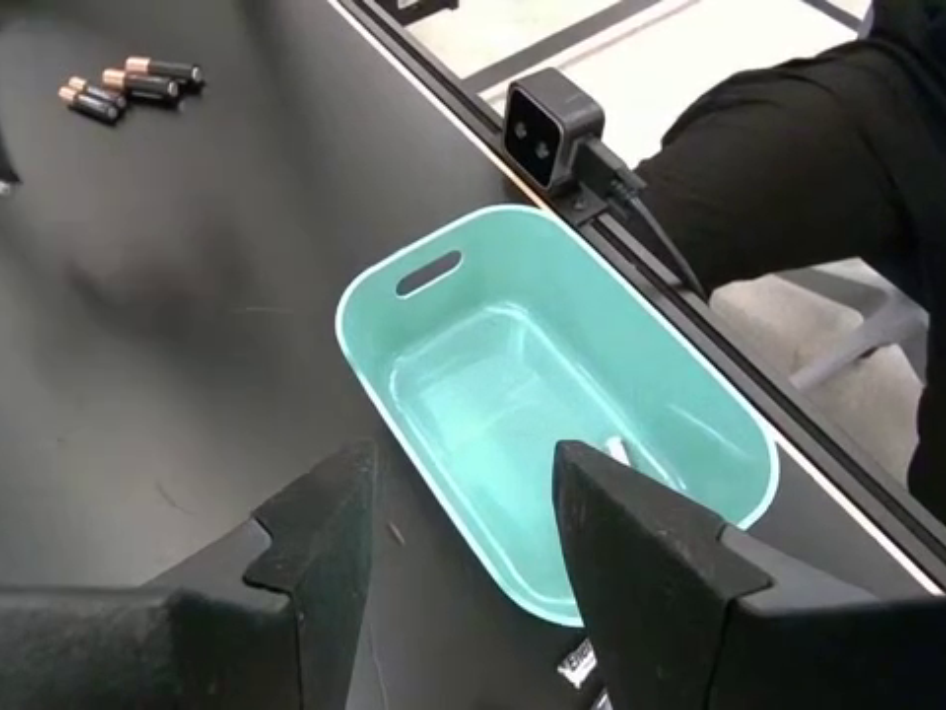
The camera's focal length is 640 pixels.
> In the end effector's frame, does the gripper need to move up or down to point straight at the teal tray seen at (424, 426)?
down
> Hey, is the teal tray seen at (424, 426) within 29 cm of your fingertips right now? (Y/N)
Y
